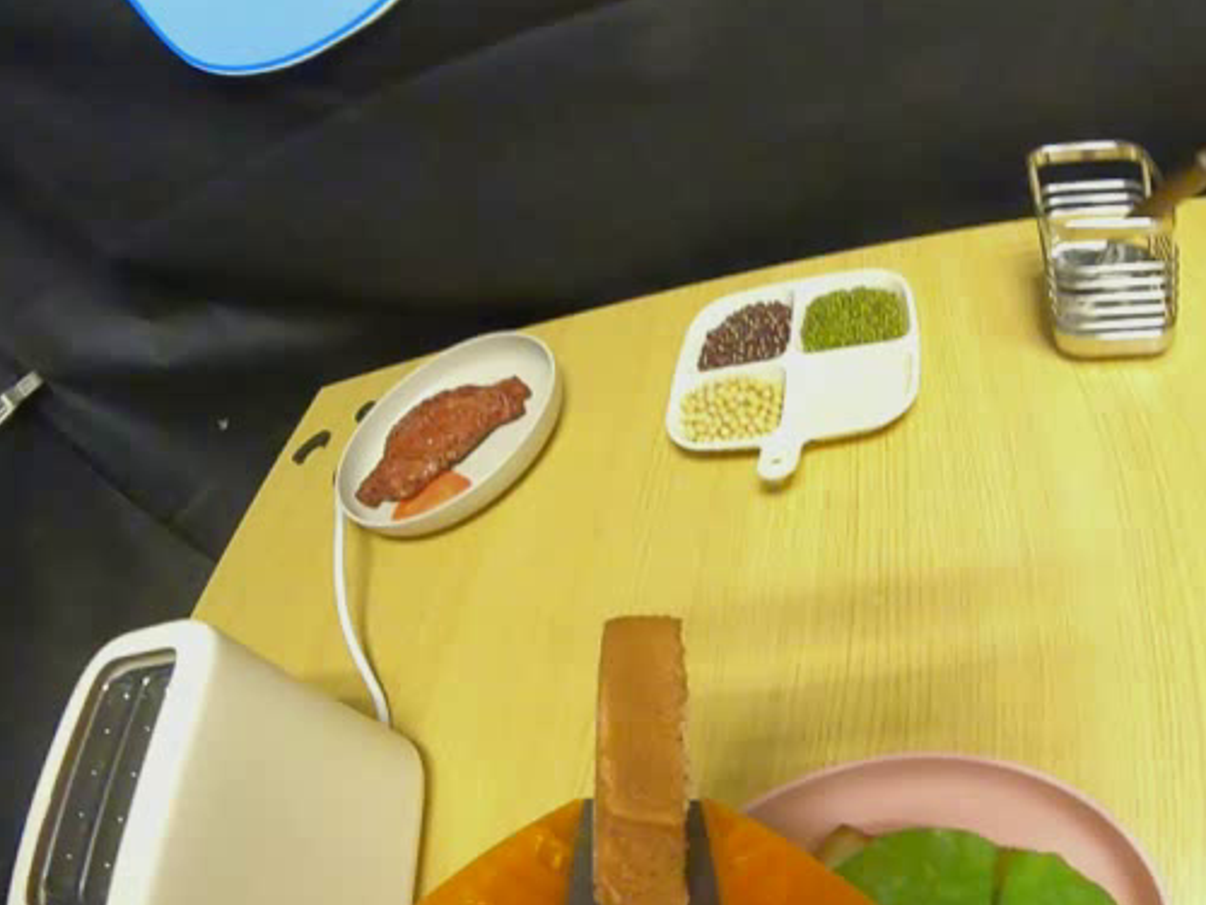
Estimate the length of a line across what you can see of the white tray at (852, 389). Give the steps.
Actual size ≈ 16.2 cm
Edges: (665, 402), (920, 361)
Apparent size = √((920 - 665)² + (402 - 361)²) = 258 px
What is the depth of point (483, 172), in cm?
60.3
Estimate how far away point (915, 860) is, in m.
0.235
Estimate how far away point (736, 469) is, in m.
0.459
